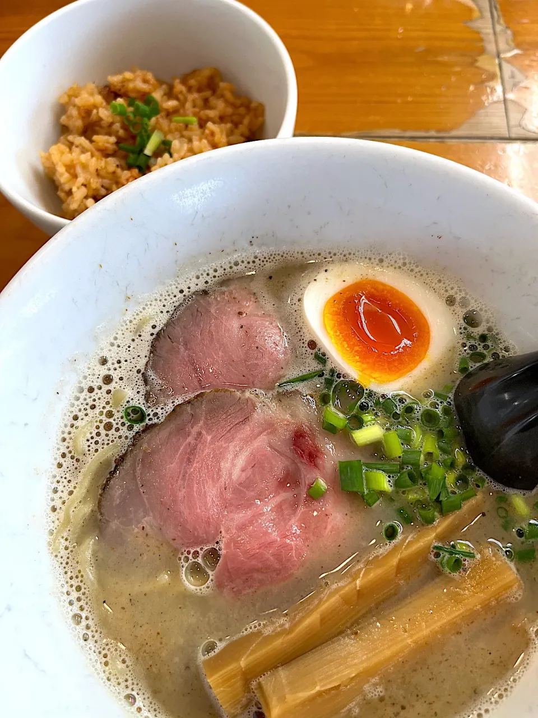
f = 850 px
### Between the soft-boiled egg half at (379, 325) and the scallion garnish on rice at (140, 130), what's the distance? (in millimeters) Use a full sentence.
The straight-line distance between the soft-boiled egg half at (379, 325) and the scallion garnish on rice at (140, 130) is 125mm.

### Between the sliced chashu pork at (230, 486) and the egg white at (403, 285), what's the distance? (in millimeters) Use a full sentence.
The straight-line distance between the sliced chashu pork at (230, 486) and the egg white at (403, 285) is 93mm.

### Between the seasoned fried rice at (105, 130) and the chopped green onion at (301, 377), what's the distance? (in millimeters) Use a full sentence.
The straight-line distance between the seasoned fried rice at (105, 130) and the chopped green onion at (301, 377) is 131mm.

